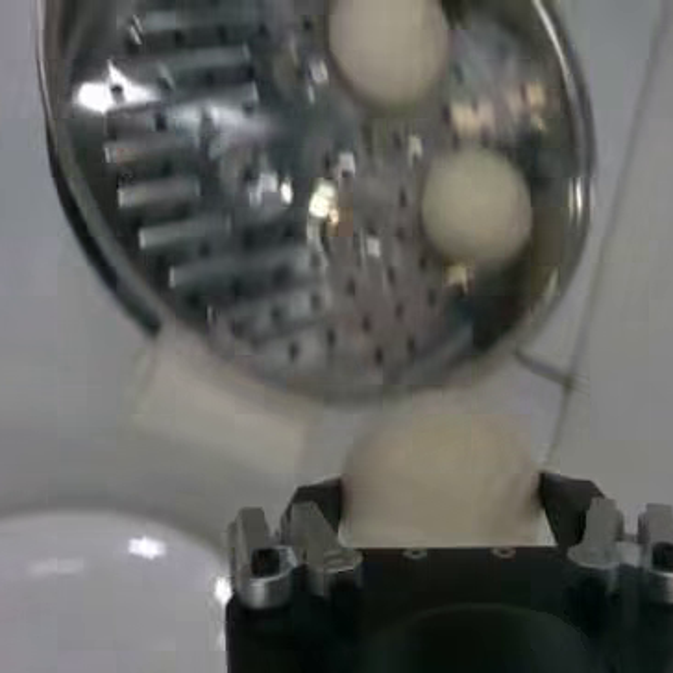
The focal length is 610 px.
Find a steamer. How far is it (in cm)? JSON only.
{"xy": [219, 204], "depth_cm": 35.0}
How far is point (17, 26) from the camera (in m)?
0.441
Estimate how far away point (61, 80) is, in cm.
28.7
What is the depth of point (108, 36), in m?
0.323
